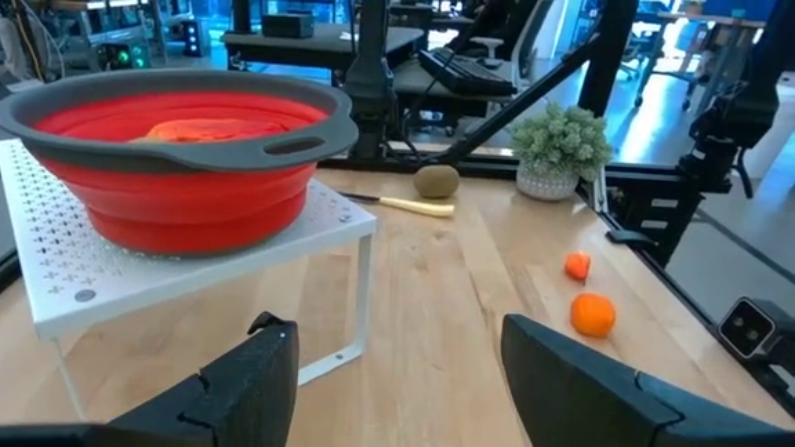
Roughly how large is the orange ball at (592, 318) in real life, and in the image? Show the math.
True size ≈ 4.2 cm
Edge pixels: (592, 294), (592, 337)
Size in pixels = 337 − 294 = 43 px
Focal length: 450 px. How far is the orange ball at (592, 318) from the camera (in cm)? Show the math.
Depth = focal length × true size / size in pixels = 450 × 4.2 / 43 = 44.0 cm
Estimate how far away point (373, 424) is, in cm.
33.4
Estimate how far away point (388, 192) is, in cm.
70.8
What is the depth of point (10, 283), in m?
0.457
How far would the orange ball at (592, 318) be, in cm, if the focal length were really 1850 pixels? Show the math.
Depth = focal length × true size / size in pixels = 1850 × 4.2 / 43 = 180.7 cm
